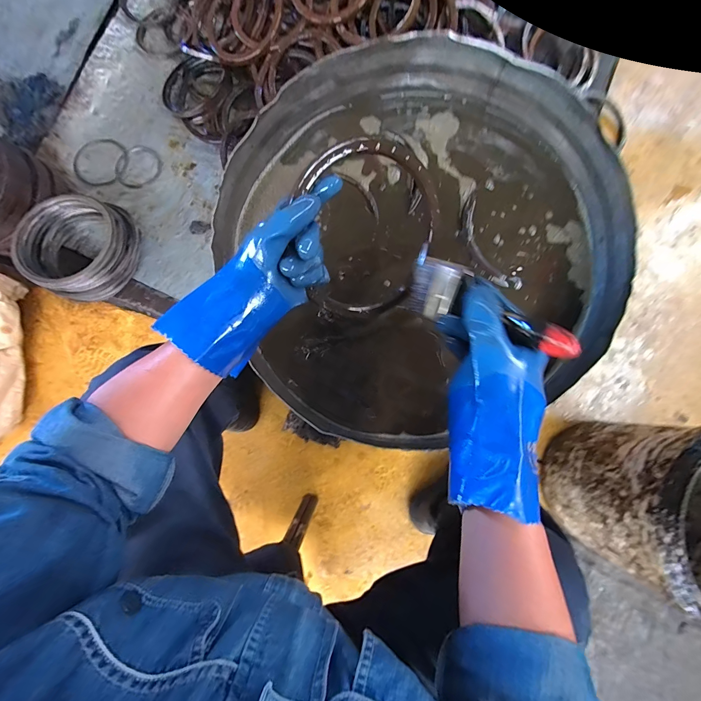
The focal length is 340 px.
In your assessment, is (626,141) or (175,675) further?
(626,141)

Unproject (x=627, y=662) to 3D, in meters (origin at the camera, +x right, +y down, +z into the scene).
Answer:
(0.550, 0.620, 0.685)

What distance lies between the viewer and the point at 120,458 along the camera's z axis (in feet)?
0.936

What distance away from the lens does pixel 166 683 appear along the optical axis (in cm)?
20.3

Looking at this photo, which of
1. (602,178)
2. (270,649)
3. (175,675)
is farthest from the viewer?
(602,178)

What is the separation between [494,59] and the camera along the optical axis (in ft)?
1.627

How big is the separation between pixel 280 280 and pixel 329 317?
0.176 m

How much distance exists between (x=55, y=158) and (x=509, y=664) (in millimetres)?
1255

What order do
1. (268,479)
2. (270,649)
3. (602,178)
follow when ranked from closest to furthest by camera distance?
1. (270,649)
2. (602,178)
3. (268,479)

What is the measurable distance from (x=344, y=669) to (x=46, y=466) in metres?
0.261

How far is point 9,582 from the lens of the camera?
0.615 ft

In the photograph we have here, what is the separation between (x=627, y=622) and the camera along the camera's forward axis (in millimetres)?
691

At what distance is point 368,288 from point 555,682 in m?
0.452

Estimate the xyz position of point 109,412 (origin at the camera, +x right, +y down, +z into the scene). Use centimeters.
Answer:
(-21.1, 5.5, 30.2)

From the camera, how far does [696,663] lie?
2.151ft

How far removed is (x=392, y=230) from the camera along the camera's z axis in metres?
0.537

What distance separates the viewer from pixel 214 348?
0.330 meters

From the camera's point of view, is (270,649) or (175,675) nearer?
(175,675)

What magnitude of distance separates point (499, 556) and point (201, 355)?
0.317m

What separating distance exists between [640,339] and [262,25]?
1.136 m

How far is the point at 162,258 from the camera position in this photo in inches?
32.31

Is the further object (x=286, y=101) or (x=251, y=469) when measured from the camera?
(x=251, y=469)

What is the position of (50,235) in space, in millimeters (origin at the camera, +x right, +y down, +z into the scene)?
(-676, -260, 778)
